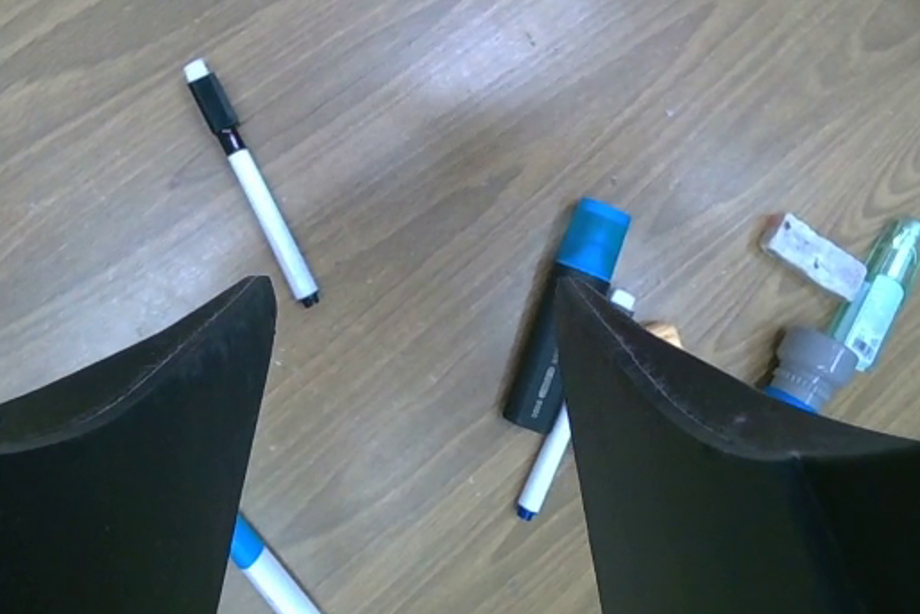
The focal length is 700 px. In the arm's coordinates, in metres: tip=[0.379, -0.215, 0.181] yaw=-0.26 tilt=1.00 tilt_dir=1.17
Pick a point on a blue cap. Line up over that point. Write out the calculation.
Blue cap: at (595, 233)
Spot straight below the gripper: (351, 287)
Offset right in the picture ≈ 0.107 m
Offset up in the picture ≈ 0.023 m
Picture right, in the arm's axes = (cos(yaw), sin(yaw)) = (cos(-0.26), sin(-0.26)) = (0.966, -0.257)
Picture up, in the arm's axes = (-sin(yaw), cos(yaw)) = (0.257, 0.966)
Move = offset right × picture right + offset up × picture up = 0.107 × (0.966, -0.257) + 0.023 × (0.257, 0.966) = (0.109, -0.005) m
New position = tip + move = (0.379, -0.215) + (0.109, -0.005) = (0.488, -0.220) m
Distance to move = √(0.109² + (-0.005)²) = 0.109 m
Already lined up (within 0.02 m)? 0.109 ≥ 0.02, so no
